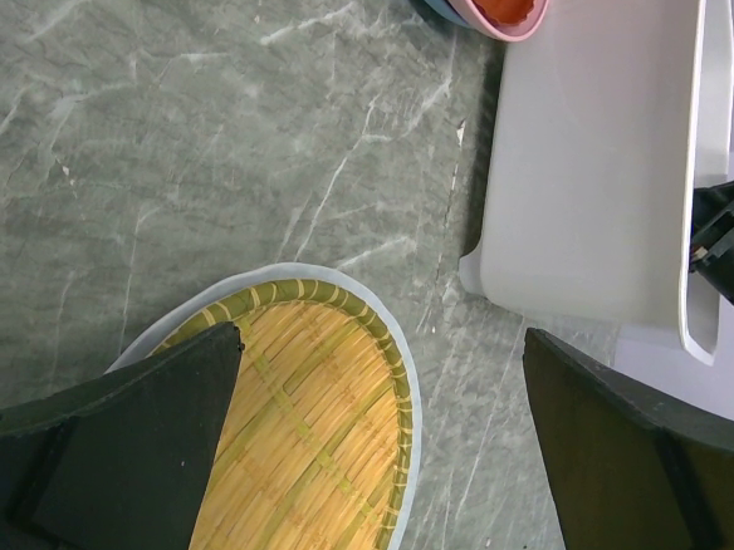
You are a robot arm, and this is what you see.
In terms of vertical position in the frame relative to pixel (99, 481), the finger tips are further up.
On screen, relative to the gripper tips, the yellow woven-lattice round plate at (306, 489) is lower.
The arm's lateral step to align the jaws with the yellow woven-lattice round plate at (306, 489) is 3.8cm left.
